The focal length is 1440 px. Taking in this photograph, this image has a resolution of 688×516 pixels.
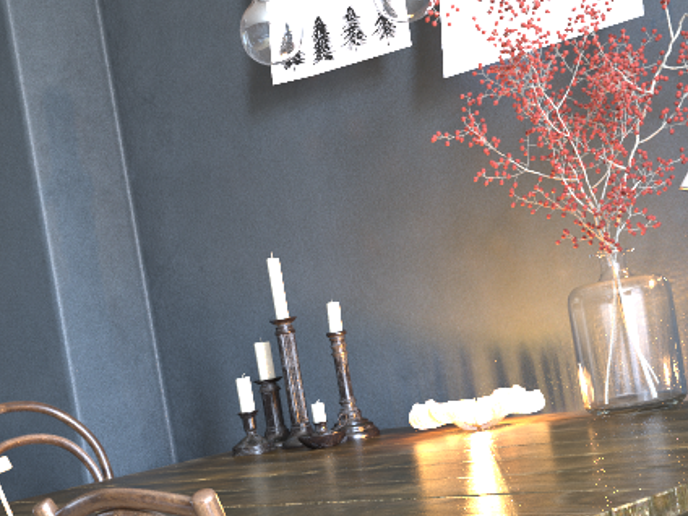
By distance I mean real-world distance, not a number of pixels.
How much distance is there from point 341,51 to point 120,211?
937 millimetres

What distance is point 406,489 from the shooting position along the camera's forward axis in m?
1.97

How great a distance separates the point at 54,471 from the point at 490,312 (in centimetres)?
133

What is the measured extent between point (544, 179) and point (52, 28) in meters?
1.49

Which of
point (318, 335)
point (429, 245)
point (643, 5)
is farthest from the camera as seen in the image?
point (318, 335)

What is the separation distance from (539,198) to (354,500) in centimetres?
123

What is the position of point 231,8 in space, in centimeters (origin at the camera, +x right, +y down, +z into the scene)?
(-28, -61, 358)

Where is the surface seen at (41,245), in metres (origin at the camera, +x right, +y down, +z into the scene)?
(-0.78, -0.03, 3.70)

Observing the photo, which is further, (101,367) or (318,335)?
(101,367)

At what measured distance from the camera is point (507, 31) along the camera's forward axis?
2.47 metres

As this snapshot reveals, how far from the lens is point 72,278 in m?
3.72

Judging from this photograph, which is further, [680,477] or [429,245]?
[429,245]

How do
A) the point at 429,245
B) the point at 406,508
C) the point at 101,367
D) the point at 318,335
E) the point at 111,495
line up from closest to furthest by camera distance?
the point at 111,495, the point at 406,508, the point at 429,245, the point at 318,335, the point at 101,367

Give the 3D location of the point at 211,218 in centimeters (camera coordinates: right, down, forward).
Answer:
(-34, -10, 369)

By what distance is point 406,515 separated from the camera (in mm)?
1700

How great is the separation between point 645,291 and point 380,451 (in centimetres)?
54

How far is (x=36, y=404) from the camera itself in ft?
10.6

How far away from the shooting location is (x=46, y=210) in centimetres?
369

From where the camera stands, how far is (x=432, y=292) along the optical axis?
322 centimetres

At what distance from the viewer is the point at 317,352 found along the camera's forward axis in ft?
11.4

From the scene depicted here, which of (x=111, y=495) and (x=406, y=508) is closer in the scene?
(x=111, y=495)

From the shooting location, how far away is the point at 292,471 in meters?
2.50

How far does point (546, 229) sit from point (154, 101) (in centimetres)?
126
